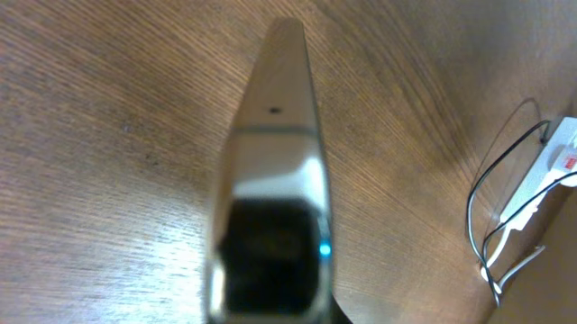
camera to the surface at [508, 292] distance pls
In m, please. 0.760 m
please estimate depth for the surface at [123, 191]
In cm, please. 14.3 cm
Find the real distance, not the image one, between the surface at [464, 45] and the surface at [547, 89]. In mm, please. 254 mm
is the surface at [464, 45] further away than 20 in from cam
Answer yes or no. No
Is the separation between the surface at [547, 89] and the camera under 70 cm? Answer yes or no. Yes
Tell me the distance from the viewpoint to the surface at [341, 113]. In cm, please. 20.5 cm
